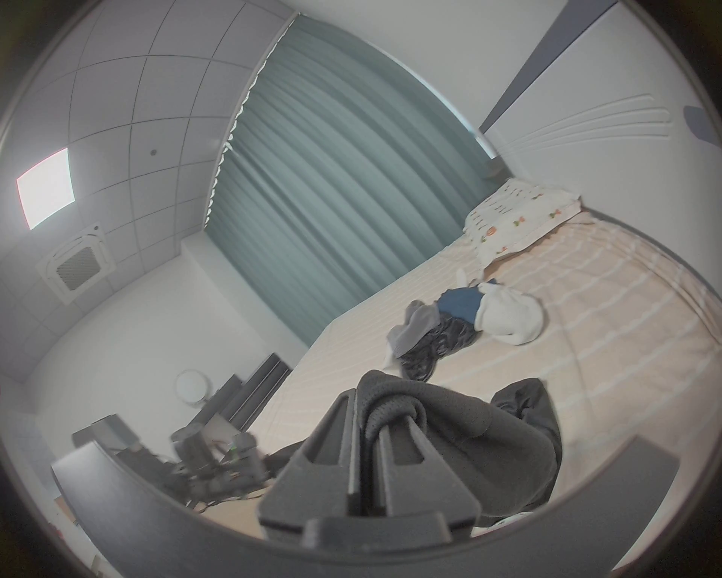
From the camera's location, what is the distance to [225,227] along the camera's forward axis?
252.7 centimetres

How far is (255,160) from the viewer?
177.6 cm

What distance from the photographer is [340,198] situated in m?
1.694

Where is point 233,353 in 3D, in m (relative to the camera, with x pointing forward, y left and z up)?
(2.642, 1.981, -1.012)

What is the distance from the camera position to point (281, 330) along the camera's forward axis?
3.040 m

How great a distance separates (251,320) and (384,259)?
7.397 feet

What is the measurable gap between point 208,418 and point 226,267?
2.257 m

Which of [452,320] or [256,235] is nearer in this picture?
[452,320]

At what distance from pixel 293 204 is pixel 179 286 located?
2.476 meters

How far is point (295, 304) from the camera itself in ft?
9.064

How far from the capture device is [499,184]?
3.331 feet

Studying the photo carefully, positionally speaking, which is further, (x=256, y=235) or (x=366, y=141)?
(x=256, y=235)

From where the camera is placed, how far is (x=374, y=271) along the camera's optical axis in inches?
77.70

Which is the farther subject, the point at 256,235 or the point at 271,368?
the point at 271,368

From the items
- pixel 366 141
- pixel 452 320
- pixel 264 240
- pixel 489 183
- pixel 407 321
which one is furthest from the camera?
pixel 264 240

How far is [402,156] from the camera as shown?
132.7 cm

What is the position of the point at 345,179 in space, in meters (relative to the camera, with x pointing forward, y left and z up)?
(1.587, 0.131, 0.971)

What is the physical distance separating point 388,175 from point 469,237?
0.856 meters

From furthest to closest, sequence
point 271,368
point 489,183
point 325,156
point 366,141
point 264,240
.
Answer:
1. point 271,368
2. point 264,240
3. point 325,156
4. point 366,141
5. point 489,183

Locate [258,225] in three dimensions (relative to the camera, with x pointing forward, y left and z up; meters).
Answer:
(2.247, 1.290, 0.808)

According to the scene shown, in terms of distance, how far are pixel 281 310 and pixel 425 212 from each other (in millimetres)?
2536

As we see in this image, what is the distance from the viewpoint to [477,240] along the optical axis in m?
0.721

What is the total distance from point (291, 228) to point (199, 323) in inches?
85.53
